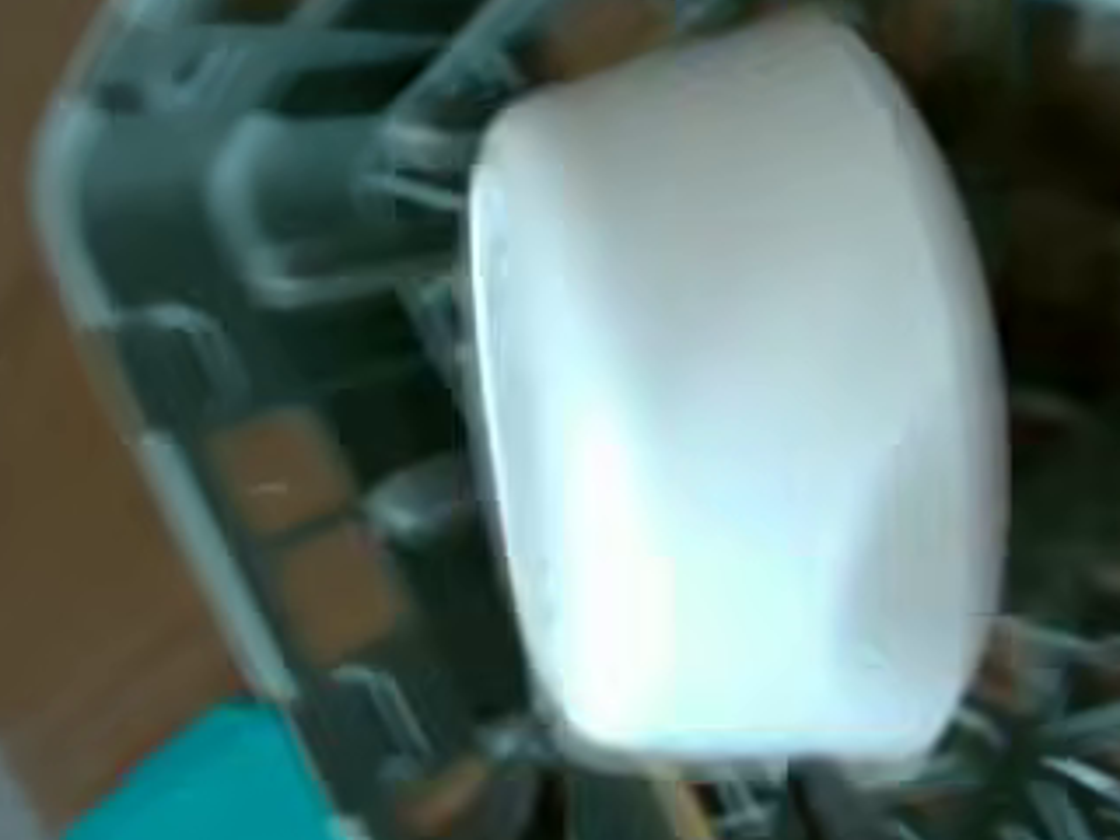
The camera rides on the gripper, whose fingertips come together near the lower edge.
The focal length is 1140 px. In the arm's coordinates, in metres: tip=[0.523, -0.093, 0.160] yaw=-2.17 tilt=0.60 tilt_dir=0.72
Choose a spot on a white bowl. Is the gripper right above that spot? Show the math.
White bowl: pixel (743, 386)
Where the gripper would land: (958, 538)
Gap right in the image ≈ -0.028 m
Gap up in the image ≈ 0.018 m
Image right, in the arm's axes = (cos(yaw), sin(yaw)) = (cos(-2.17), sin(-2.17)) = (-0.564, -0.826)
Image up, in the arm's axes = (-sin(yaw), cos(yaw)) = (0.826, -0.564)
Move = gap right · image right + gap up · image up = -0.028 · (-0.564, -0.826) + 0.018 · (0.826, -0.564) = (0.031, 0.013) m
New position = tip + move = (0.523, -0.093) + (0.031, 0.013) = (0.554, -0.080) m
Length of the move = √(0.031² + 0.013²) = 0.034 m
Lined up (within 0.02 m)? 0.034 ≥ 0.02, so no
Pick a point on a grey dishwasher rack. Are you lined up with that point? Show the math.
Grey dishwasher rack: pixel (222, 225)
Where the gripper would land: (958, 538)
Gap right in the image ≈ -0.207 m
Gap up in the image ≈ 0.021 m
Image right, in the arm's axes = (cos(yaw), sin(yaw)) = (cos(-2.17), sin(-2.17)) = (-0.564, -0.826)
Image up, in the arm's axes = (-sin(yaw), cos(yaw)) = (0.826, -0.564)
Move = gap right · image right + gap up · image up = -0.207 · (-0.564, -0.826) + 0.021 · (0.826, -0.564) = (0.134, 0.159) m
New position = tip + move = (0.523, -0.093) + (0.134, 0.159) = (0.657, 0.066) m
Length of the move = √(0.134² + 0.159²) = 0.208 m
Lined up (within 0.02 m)? 0.208 ≥ 0.02, so no
